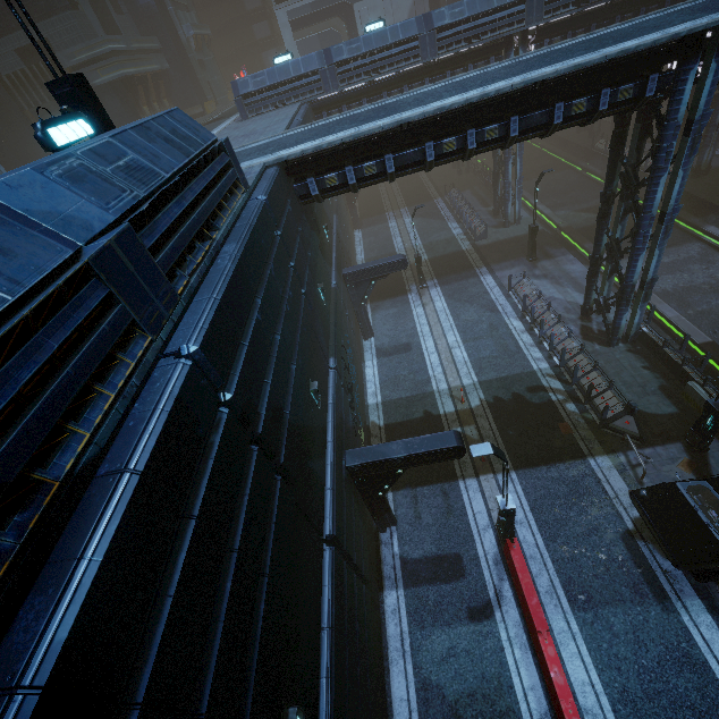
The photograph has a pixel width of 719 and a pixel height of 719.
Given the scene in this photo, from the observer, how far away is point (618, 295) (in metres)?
16.0

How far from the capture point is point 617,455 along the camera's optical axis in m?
14.0

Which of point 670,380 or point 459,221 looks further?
point 459,221

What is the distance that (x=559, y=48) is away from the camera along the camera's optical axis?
12675mm

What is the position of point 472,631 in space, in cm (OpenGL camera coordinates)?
(350, -846, -1127)

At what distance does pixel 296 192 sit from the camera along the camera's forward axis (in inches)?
493

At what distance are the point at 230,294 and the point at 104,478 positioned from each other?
346 cm

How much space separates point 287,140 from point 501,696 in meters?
18.9

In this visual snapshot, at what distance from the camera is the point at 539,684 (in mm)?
10083

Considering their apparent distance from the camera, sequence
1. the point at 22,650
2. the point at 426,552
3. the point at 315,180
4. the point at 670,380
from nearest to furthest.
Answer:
the point at 22,650, the point at 315,180, the point at 426,552, the point at 670,380

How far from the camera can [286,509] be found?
20.5 ft

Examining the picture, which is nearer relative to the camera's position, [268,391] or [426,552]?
[268,391]

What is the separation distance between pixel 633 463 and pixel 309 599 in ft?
43.3

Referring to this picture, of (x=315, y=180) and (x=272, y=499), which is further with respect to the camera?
(x=315, y=180)

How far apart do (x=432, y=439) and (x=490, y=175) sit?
3530 cm

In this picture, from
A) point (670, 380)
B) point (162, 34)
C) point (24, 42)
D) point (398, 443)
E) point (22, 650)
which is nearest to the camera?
point (22, 650)

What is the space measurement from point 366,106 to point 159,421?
15.2 metres

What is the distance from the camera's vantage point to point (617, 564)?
38.0 ft

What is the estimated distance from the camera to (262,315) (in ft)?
23.5

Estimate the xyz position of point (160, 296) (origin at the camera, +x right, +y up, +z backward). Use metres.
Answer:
(-2.68, 0.85, -4.89)

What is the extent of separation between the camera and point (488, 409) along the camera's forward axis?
17.1 metres

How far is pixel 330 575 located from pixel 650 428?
14.0 meters

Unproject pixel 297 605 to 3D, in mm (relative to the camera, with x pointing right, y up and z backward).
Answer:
(-1089, -4309, -6352)
